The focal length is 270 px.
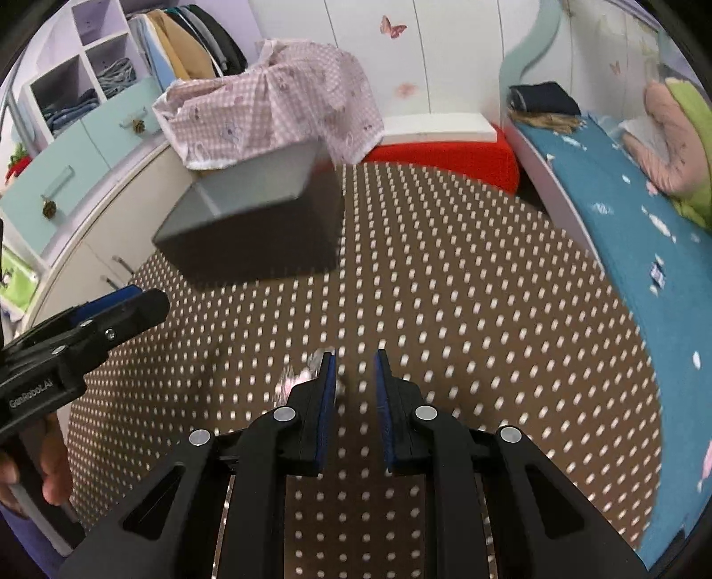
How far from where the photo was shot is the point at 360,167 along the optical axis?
0.285 meters

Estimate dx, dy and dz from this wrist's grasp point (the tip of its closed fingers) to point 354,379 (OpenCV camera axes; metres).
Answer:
(0.001, 0.010, 0.020)

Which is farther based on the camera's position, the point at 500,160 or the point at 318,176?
the point at 500,160

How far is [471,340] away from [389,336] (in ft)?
0.160

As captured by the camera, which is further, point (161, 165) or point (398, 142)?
point (398, 142)

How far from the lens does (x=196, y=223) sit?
167mm

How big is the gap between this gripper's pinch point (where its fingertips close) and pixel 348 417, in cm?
2.9

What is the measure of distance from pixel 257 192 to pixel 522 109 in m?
1.247

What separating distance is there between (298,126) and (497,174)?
88.5 cm

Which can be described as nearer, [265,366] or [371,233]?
[265,366]

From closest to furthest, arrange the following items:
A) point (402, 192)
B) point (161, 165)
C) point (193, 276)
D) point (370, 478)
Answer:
point (370, 478)
point (193, 276)
point (402, 192)
point (161, 165)

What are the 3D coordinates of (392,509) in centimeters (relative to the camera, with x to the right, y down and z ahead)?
(2.0, 10.2, 10.3)

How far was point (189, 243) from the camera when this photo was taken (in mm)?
179

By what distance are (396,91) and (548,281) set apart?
1391 millimetres

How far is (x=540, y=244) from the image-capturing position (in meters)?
0.168

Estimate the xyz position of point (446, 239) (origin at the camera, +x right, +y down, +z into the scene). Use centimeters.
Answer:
(7.0, -4.2, 19.2)

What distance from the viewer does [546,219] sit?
0.179 meters

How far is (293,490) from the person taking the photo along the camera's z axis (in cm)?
11.8

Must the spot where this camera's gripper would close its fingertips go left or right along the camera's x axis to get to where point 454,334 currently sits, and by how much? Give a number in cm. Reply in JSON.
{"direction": "right", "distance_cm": 5.8}

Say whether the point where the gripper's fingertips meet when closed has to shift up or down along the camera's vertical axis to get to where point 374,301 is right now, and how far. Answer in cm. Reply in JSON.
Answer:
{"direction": "up", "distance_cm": 3.3}

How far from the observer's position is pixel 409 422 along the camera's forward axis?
76 mm

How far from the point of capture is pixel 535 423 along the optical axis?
10.7 cm

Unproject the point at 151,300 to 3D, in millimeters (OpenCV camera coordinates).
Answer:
(-101, 2, 114)

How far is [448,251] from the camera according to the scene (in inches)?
7.30

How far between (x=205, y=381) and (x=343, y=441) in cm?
10.9

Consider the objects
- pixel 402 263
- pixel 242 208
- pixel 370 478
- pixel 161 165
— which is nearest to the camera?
pixel 370 478

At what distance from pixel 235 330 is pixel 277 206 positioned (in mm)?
97
